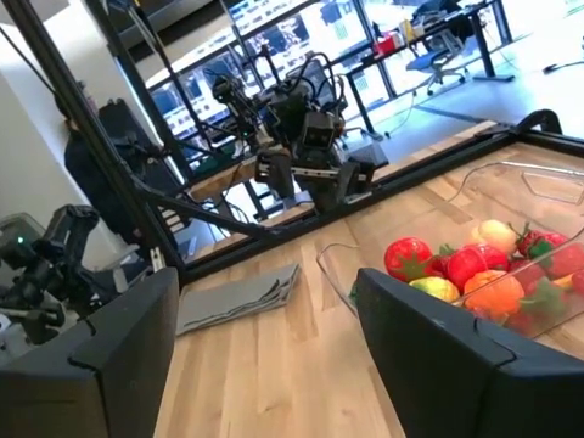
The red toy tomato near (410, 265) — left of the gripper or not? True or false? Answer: False
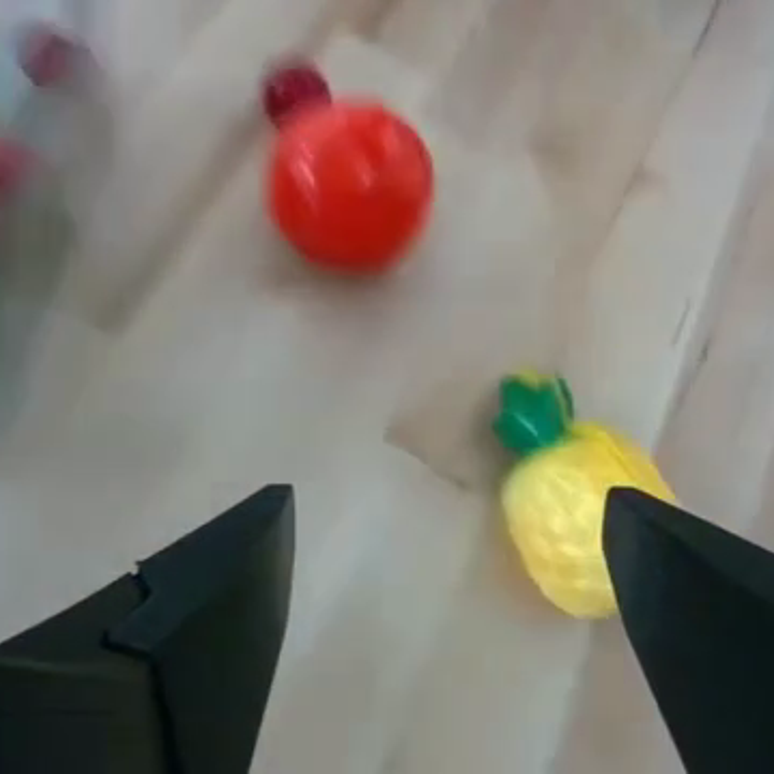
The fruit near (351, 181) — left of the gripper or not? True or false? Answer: True
